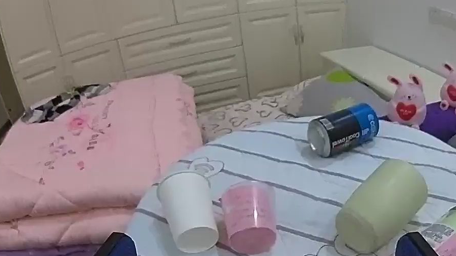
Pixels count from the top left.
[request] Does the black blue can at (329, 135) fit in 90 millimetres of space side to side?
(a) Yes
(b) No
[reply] (a)
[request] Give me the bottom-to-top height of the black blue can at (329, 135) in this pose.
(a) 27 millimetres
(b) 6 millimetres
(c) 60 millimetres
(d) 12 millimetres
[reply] (c)
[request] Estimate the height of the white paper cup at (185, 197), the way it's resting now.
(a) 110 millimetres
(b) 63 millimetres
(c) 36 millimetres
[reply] (b)
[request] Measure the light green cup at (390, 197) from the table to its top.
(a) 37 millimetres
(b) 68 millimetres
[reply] (b)
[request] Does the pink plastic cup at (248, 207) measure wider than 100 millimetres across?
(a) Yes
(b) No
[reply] (b)
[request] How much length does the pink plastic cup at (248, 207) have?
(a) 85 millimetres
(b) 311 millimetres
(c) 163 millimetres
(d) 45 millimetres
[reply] (a)
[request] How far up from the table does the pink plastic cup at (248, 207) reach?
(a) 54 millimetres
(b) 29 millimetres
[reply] (a)
